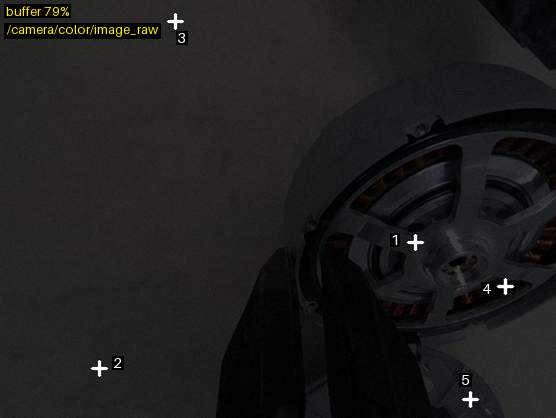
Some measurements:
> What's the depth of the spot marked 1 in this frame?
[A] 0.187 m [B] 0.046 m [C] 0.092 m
[C] 0.092 m
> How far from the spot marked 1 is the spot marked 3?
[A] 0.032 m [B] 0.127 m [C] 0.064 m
[B] 0.127 m
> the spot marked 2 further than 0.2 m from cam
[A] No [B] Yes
[A] No
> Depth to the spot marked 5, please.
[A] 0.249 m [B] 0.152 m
[B] 0.152 m
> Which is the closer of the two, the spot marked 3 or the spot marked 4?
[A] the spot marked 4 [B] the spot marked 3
[A] the spot marked 4
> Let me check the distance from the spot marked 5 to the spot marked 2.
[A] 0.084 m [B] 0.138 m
[B] 0.138 m
